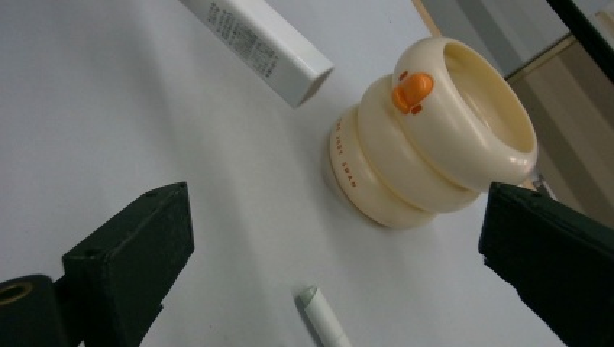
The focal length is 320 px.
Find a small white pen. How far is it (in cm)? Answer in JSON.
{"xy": [323, 318], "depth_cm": 16.1}
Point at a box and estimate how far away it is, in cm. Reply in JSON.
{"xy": [261, 46], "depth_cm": 12.4}
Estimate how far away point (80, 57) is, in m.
0.169
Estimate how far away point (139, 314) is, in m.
0.066
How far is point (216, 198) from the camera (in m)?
0.172
